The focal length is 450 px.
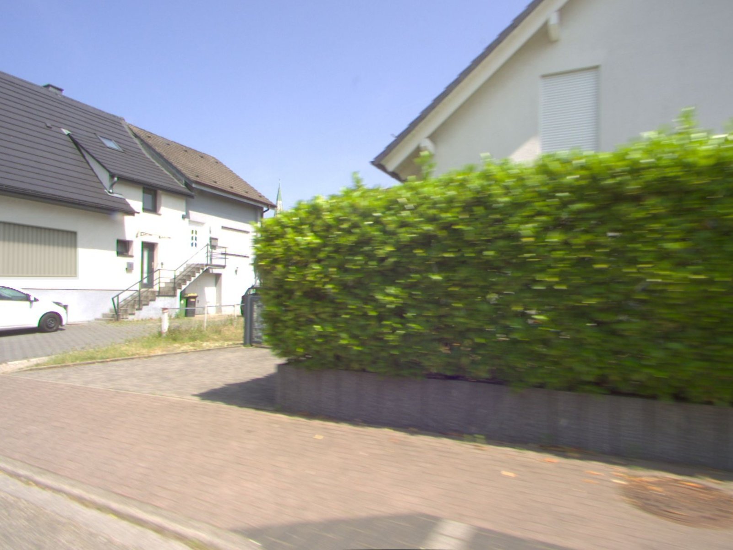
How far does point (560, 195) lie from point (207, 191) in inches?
886

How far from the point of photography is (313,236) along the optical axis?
499 cm

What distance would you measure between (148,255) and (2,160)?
6.15 m

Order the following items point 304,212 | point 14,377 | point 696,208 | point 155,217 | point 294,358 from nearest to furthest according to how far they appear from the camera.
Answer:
point 696,208
point 304,212
point 294,358
point 14,377
point 155,217

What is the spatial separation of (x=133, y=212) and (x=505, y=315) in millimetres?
18462

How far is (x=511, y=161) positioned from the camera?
4136 millimetres

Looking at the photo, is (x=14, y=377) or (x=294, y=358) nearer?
(x=294, y=358)

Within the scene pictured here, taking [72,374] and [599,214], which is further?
[72,374]

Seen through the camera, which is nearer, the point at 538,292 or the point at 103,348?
the point at 538,292

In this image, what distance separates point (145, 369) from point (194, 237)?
15.9m

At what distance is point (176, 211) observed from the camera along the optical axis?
21.8m

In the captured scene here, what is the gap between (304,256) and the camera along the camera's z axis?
5.06 meters

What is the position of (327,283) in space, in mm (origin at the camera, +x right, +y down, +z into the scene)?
(-415, 92, 4885)

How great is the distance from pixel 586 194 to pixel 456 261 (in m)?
1.25

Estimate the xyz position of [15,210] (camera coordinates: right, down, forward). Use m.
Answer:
(-11.72, -2.06, 15.97)

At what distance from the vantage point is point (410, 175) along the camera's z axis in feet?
15.3

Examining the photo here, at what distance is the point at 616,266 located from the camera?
3.53 meters

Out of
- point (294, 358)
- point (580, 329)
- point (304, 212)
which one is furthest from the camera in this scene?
point (294, 358)

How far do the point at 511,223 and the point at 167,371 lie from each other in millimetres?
6769

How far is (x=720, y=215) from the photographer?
10.5 feet

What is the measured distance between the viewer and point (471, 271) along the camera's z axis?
4.17 metres

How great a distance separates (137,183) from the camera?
65.4 ft

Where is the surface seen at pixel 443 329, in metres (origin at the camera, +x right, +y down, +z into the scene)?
(0.77, 0.52, 4.43)
